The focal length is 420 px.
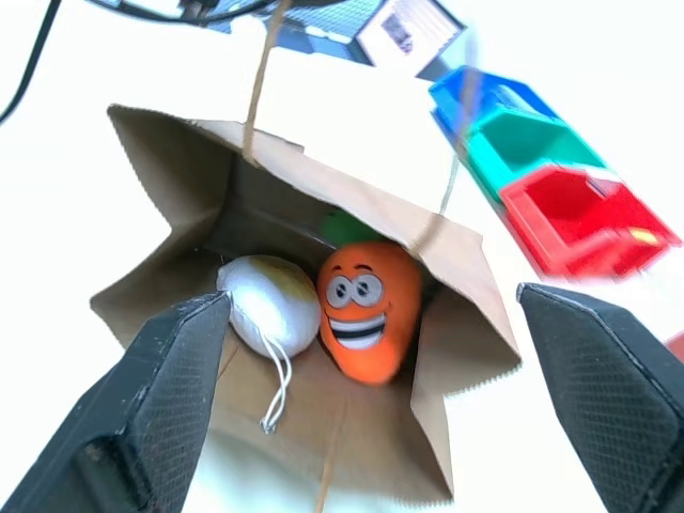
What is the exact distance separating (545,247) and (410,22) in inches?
27.06

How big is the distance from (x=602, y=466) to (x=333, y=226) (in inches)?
8.40

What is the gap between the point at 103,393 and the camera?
62mm

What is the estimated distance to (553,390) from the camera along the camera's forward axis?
90mm

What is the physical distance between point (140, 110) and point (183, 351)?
14.5 centimetres

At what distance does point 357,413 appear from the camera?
26.5 cm

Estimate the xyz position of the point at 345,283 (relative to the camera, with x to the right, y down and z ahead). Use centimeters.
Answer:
(0.6, 1.7, 26.0)

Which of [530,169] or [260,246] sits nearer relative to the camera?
[260,246]

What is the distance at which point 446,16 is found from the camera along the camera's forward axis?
0.880 meters

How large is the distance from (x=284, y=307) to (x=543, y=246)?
355 millimetres

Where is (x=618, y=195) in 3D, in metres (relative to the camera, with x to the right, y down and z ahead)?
(0.368, -0.080, 0.545)

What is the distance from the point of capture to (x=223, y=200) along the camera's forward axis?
0.266 metres

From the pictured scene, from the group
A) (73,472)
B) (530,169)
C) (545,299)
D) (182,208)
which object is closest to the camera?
(73,472)

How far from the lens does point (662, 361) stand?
64 mm

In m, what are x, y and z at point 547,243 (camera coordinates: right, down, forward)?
(0.240, -0.015, 0.476)

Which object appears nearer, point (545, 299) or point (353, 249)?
point (545, 299)

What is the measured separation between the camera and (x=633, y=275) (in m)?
0.547

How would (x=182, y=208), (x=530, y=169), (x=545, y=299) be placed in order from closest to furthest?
(x=545, y=299) → (x=182, y=208) → (x=530, y=169)

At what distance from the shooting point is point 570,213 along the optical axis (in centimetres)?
57.7

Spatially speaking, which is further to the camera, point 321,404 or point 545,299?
point 321,404

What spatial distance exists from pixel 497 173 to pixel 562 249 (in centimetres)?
13.9

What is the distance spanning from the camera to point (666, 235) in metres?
0.507

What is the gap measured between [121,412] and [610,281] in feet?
1.970
